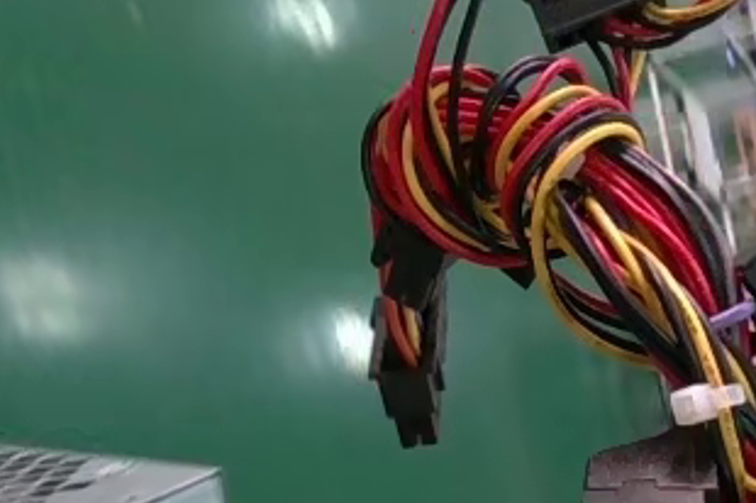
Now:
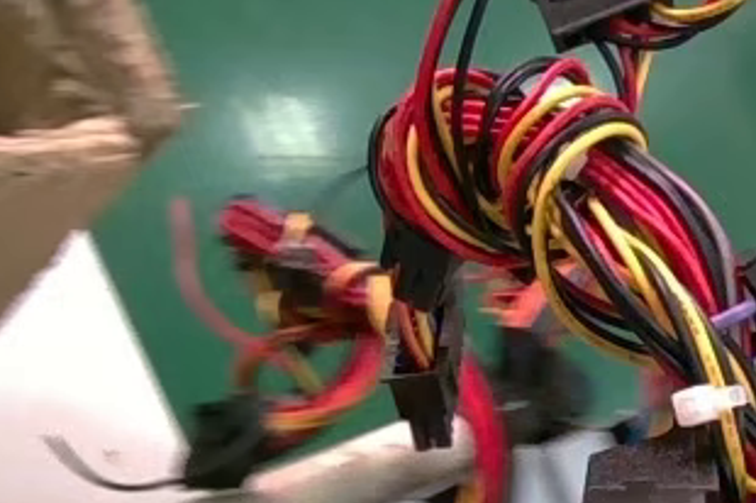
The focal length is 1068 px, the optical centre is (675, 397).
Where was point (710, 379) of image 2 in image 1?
moved
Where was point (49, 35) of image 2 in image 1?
out of view
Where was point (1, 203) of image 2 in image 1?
out of view
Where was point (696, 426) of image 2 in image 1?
on the gripper
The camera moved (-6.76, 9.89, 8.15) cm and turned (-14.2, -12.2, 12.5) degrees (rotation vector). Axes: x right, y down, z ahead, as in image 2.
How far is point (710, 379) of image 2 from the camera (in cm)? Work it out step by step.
Match in image 1: it moved, so can't triangulate
Depth: about 13.8 cm
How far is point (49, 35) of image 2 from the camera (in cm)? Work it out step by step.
Match in image 1: out of view, so can't triangulate
Depth: about 27.4 cm
